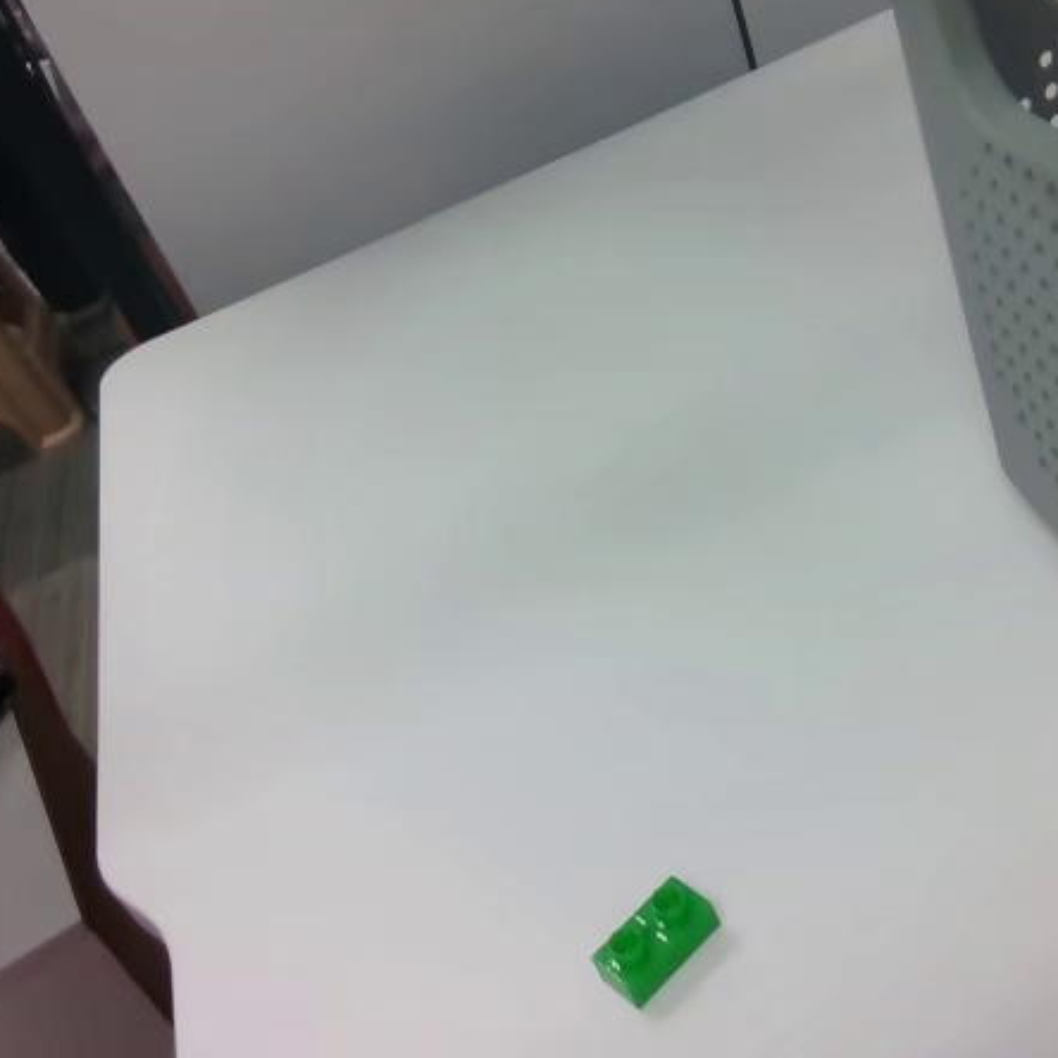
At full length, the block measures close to 3.4 cm.
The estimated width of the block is 1.9 cm.
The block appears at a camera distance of 37.6 cm.
